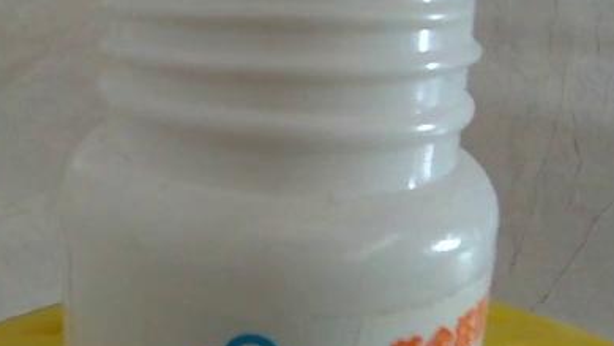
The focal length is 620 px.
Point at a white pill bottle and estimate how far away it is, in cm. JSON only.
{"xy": [281, 214], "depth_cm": 5.2}
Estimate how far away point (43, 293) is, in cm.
24.8
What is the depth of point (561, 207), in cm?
28.5
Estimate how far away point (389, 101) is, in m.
0.05
